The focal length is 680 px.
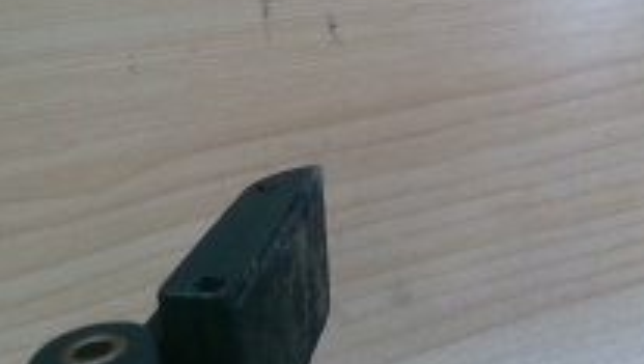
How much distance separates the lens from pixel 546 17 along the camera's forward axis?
0.735 ft

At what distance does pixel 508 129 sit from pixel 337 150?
5.1cm

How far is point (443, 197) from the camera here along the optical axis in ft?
0.601

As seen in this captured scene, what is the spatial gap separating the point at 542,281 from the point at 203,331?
11.5 centimetres

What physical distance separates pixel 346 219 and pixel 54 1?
131 millimetres

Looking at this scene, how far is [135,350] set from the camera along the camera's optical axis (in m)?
0.071

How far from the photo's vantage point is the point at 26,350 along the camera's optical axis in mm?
168

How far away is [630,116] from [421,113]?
6.5 cm

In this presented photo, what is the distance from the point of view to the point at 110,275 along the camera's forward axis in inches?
7.00

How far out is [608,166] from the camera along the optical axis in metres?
0.185

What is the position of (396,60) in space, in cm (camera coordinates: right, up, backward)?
(2.4, 3.9, -21.6)

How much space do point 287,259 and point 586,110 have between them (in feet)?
0.472

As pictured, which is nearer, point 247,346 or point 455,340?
point 247,346

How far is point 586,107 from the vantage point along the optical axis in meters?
0.199

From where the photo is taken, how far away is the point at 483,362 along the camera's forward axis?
0.507ft

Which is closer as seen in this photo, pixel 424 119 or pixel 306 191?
pixel 306 191

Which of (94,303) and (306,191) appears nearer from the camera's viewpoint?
(306,191)

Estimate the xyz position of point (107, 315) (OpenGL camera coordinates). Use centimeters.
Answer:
(-4.9, -3.1, -17.1)

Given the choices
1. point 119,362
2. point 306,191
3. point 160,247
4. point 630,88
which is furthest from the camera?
point 630,88

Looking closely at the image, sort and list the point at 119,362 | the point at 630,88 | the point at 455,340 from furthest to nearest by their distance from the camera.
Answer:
1. the point at 630,88
2. the point at 455,340
3. the point at 119,362

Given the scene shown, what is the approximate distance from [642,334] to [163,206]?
12.7 cm

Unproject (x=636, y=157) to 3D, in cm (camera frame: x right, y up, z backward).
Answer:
(9.2, 0.7, -18.6)

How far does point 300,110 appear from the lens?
0.676 feet
